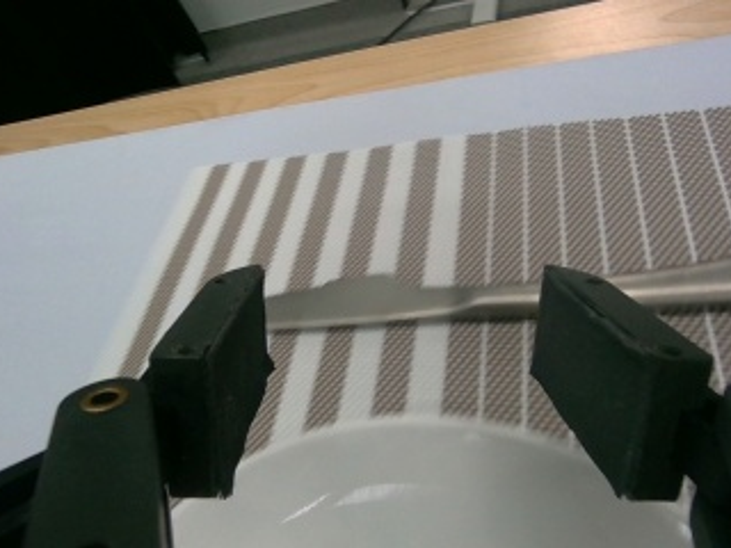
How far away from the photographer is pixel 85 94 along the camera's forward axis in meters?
1.398

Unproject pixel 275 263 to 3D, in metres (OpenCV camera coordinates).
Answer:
(-0.039, -0.004, 0.215)

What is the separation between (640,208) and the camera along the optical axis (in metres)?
0.176

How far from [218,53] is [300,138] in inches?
71.84

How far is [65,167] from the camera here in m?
0.330

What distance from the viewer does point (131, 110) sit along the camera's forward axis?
1.275 feet

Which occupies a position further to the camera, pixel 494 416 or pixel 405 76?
pixel 405 76

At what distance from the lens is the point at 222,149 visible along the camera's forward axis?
0.280 meters

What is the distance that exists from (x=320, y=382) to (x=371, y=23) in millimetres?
1676

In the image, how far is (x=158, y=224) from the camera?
257mm

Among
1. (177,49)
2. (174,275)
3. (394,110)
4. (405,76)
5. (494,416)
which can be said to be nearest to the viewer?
(494,416)

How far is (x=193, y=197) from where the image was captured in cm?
26.2

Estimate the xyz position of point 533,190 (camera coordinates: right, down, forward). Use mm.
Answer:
(66, -33, 195)

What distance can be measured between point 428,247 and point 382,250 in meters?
0.019

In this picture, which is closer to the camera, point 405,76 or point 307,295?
point 307,295

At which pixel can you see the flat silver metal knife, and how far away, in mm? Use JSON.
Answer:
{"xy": [512, 295], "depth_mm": 169}

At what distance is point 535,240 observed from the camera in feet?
0.596

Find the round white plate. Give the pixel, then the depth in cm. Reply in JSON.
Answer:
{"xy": [423, 489], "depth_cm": 13.9}

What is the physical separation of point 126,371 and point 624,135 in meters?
0.224
